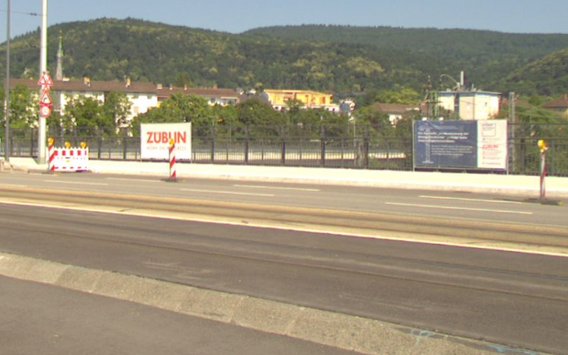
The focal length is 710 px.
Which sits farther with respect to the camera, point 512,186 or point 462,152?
point 462,152

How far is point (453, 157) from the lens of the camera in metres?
27.9

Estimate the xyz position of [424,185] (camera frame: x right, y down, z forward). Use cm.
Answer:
(424, 20, 2320)

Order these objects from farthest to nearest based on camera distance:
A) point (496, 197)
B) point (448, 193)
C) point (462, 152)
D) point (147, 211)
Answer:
point (462, 152) → point (448, 193) → point (496, 197) → point (147, 211)

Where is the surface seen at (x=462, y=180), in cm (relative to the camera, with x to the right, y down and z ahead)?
(583, 5, 2503)

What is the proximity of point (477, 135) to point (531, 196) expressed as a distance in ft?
20.4

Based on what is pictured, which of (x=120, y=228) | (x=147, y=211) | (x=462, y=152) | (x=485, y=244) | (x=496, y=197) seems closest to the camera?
(x=485, y=244)

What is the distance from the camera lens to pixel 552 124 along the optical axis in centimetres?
2634

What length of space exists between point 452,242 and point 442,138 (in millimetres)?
19962

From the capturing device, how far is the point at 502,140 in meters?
26.9

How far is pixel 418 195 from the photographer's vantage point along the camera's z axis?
20635 mm

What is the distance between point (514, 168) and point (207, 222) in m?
19.3

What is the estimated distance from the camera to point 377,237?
892 centimetres

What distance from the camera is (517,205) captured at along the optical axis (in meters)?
17.5

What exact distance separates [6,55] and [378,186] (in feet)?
72.1

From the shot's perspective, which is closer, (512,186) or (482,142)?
(512,186)

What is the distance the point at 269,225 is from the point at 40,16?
27807 millimetres

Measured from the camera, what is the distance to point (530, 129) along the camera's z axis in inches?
1047

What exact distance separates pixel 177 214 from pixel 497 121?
1853cm

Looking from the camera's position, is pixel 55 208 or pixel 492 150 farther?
pixel 492 150

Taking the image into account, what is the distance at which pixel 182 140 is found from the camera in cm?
3492

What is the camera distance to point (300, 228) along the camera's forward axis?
9.77 metres

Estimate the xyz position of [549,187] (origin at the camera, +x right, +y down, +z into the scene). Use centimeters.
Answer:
(755, 23, 2218)
